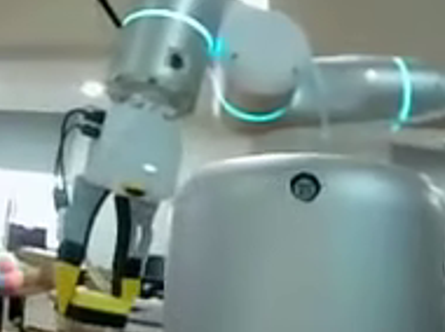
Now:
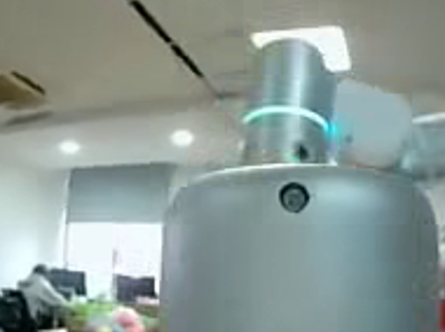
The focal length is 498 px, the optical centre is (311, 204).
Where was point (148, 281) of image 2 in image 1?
[40, 233]
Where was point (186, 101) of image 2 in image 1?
[101, 51]
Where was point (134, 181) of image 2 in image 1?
[37, 128]
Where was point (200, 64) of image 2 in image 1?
[120, 13]
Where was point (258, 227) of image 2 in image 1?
moved
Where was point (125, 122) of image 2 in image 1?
[37, 66]
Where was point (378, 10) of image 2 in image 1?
out of view
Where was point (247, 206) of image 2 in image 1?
moved
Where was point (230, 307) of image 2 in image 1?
moved
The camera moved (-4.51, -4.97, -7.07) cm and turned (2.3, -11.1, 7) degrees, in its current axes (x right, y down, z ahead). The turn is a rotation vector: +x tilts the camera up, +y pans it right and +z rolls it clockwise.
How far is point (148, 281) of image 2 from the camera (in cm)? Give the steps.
Same point in image 1: (40, 233)
Lens distortion: too large to triangulate
Depth by eye ≈ 503.7 cm
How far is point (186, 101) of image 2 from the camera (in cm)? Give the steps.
Same point in image 1: (101, 51)
Lens distortion: too large to triangulate
Depth by eye ≈ 425.1 cm
